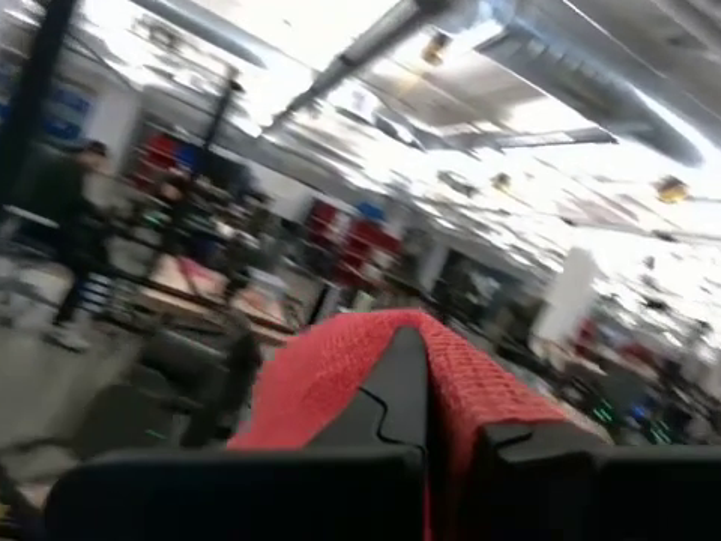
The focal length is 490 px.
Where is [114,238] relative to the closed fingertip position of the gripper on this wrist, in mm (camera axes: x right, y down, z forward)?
(-1259, -182, 2379)

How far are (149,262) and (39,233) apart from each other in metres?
1.12

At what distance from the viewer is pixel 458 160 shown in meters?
4.88

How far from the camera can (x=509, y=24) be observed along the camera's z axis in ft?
8.92

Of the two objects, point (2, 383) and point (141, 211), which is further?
point (141, 211)

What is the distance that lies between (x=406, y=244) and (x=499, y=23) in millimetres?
2674

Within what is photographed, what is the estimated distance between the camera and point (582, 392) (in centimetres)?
381.3

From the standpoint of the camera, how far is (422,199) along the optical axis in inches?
198.92

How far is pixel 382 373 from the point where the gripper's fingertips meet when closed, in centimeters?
3.2

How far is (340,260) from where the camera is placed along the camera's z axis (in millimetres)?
4989

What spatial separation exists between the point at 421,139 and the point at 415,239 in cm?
102.9

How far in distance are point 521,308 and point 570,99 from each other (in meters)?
1.85

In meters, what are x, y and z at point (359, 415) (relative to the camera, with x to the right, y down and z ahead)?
(0.000, 0.019, 0.065)

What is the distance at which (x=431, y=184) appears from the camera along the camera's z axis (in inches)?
197.47

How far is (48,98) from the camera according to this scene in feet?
2.07

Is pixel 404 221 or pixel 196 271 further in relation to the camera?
pixel 404 221

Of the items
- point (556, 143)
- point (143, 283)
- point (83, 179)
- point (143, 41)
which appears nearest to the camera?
point (143, 283)

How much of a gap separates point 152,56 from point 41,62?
14.375 feet

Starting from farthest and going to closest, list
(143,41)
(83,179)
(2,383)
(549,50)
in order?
1. (143,41)
2. (83,179)
3. (549,50)
4. (2,383)

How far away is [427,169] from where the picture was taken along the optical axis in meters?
5.00

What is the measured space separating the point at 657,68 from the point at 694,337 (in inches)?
103.58

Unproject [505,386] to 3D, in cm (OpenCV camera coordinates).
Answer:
(2.2, 1.8, 7.3)

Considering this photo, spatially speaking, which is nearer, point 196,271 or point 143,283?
point 143,283

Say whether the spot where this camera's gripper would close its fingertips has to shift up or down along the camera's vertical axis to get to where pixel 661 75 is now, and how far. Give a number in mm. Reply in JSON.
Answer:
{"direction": "up", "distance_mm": 1109}

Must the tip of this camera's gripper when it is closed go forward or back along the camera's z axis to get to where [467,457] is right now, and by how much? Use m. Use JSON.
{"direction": "back", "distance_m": 0.041}

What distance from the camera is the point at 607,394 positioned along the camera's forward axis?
11.126 feet

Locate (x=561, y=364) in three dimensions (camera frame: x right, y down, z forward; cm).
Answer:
(164.5, 76.9, 395.6)
